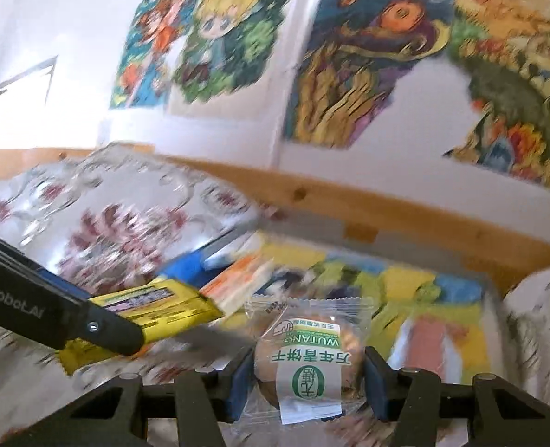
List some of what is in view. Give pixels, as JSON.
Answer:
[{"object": "clear-wrapped biscuit", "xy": [307, 366]}]

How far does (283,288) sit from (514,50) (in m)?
0.56

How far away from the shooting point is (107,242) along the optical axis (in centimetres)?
40.5

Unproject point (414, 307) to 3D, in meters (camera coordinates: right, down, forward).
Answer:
(0.164, 0.097, 0.377)

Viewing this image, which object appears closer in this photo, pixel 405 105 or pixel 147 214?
pixel 147 214

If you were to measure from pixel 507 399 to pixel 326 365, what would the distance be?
0.220 feet

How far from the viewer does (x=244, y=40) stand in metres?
0.67

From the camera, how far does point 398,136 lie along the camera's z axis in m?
0.55

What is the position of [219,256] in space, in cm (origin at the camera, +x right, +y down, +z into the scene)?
(-7.3, 4.2, 44.7)

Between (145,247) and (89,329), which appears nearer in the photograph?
(89,329)

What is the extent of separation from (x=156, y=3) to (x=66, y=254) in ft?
2.60

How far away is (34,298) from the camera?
0.09m

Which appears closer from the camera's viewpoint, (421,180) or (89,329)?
(89,329)

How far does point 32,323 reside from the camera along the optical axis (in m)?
0.09

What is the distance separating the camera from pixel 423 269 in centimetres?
44.2

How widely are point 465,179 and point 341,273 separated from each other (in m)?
0.27

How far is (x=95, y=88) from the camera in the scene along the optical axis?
90.9cm

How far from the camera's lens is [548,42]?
40.7 centimetres
